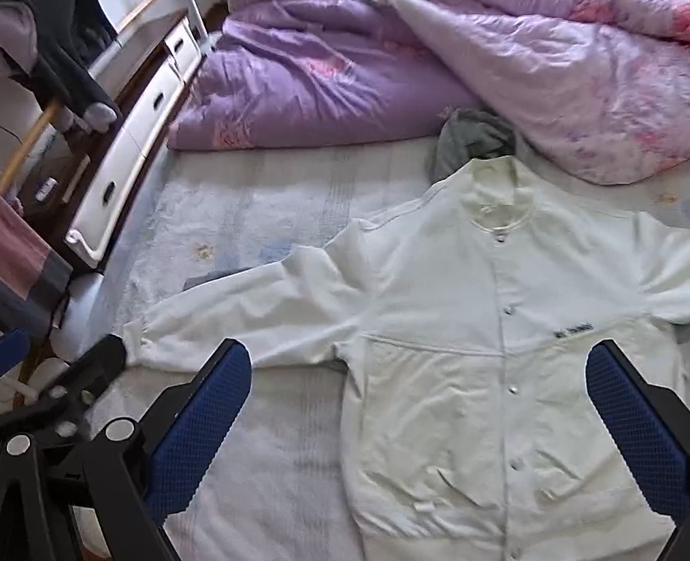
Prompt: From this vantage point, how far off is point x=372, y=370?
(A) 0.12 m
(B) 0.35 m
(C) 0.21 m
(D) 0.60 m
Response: (D)

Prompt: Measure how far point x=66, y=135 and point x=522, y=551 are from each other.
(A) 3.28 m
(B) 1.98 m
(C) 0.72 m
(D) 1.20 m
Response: (B)

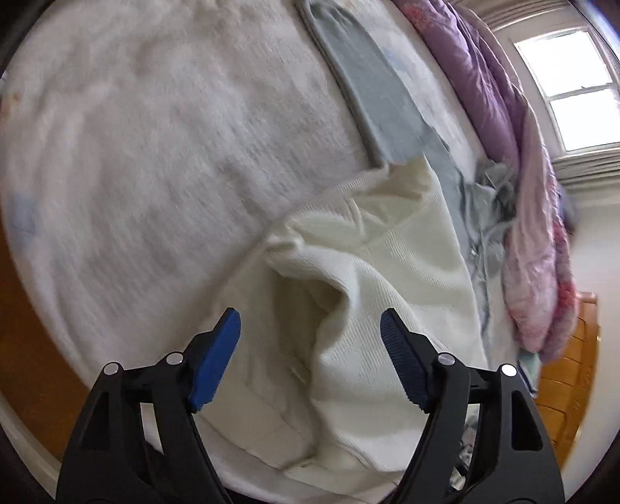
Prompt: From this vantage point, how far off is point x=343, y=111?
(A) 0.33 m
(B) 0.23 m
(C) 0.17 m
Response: (B)

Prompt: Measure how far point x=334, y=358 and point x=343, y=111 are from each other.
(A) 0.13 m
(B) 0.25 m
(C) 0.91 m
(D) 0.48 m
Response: (B)

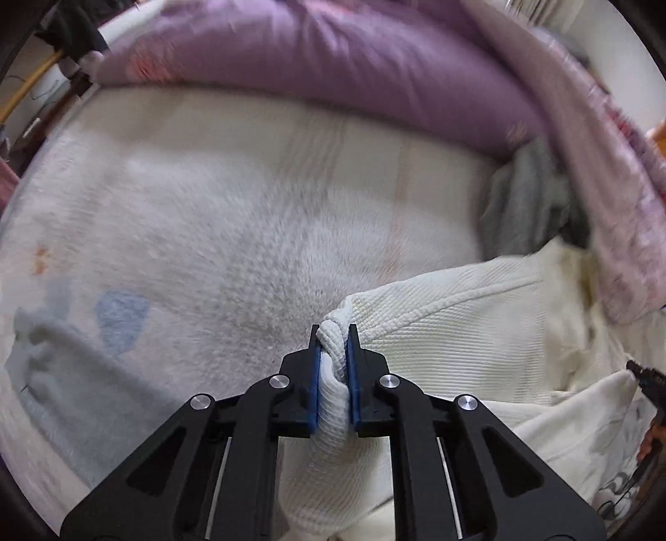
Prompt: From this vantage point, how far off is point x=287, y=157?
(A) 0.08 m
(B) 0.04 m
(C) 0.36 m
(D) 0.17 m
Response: (D)

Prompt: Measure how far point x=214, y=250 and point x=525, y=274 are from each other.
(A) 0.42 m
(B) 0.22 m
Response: (B)

